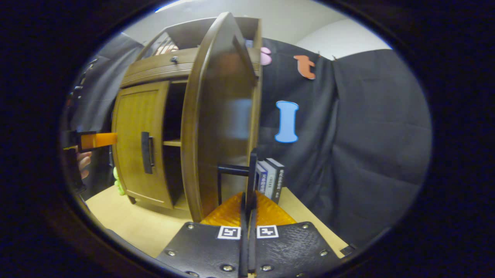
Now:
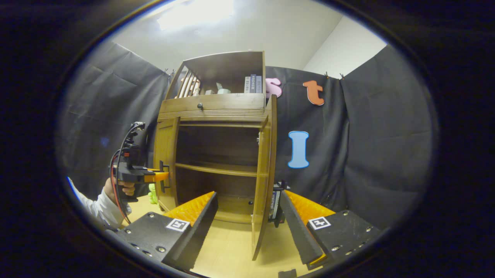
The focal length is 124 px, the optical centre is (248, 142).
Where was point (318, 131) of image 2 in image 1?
[308, 105]
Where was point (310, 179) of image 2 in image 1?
[299, 155]
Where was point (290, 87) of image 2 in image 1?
[280, 58]
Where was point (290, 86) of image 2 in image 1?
[280, 56]
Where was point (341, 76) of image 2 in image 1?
[333, 58]
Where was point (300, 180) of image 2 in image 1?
[289, 155]
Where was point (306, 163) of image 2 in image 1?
[295, 138]
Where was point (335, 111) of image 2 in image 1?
[326, 88]
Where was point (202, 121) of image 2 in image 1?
[174, 77]
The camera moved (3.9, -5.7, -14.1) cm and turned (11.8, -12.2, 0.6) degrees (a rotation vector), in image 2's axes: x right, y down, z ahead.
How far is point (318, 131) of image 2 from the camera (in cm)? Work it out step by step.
In image 1: (308, 105)
Lens distortion: too large to triangulate
Estimated depth ≈ 86.1 cm
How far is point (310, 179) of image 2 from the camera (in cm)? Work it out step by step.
In image 1: (299, 155)
Lens distortion: too large to triangulate
Estimated depth ≈ 81.6 cm
